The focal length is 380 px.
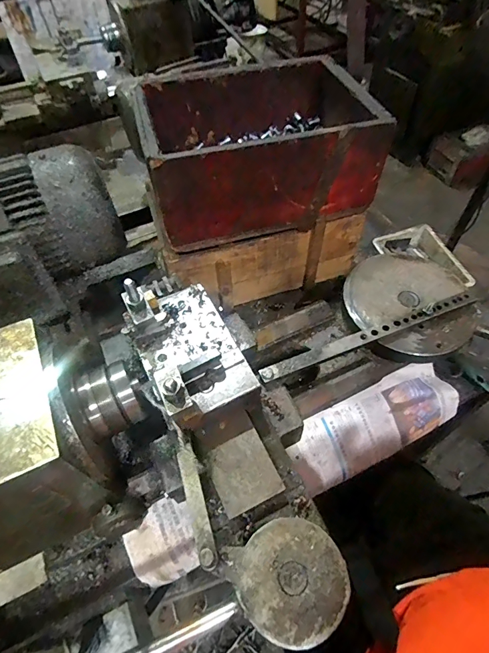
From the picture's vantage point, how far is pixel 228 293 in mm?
707

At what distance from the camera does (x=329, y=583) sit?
34.9 centimetres

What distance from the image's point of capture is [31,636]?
0.492m

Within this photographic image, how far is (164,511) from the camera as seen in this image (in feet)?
1.710

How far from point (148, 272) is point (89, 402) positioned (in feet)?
1.752

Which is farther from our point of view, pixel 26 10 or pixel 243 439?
pixel 26 10

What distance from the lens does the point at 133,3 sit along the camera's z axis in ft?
3.257

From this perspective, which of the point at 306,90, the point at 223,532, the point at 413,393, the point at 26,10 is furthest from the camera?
the point at 26,10

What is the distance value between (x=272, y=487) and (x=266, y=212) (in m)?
0.392

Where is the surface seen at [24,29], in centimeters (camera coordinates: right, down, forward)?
(-121.5, -163.8, 210.8)

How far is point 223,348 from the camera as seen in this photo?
469mm

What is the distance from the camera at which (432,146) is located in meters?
2.124

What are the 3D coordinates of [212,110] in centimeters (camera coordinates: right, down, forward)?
(-5.8, -38.5, 68.0)

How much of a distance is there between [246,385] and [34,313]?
345mm

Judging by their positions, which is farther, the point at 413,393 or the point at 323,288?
the point at 323,288

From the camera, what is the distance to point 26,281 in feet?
1.710

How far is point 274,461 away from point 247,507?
0.191 feet

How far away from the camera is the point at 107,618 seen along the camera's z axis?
52.3 cm

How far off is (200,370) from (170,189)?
0.830ft

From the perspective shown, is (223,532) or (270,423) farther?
(270,423)

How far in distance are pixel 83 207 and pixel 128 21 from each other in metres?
0.760

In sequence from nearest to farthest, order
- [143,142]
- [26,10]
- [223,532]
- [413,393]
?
[223,532] < [143,142] < [413,393] < [26,10]

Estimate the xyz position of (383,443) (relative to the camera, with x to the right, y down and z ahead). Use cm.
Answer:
(21.4, 17.9, 58.7)
